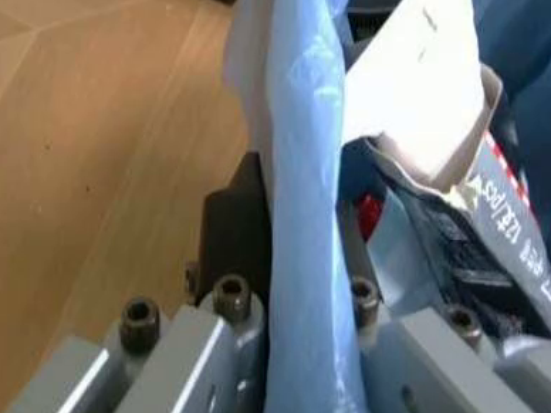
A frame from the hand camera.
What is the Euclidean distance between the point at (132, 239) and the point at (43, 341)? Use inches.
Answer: 3.9 inches.
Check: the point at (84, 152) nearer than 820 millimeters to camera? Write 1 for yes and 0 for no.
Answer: 1
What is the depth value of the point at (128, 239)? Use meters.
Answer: 0.410 meters.
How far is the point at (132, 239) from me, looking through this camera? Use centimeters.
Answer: 41.1 centimeters.
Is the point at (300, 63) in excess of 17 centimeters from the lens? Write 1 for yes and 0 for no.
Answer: 0
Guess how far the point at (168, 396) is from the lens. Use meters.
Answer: 0.068 meters.
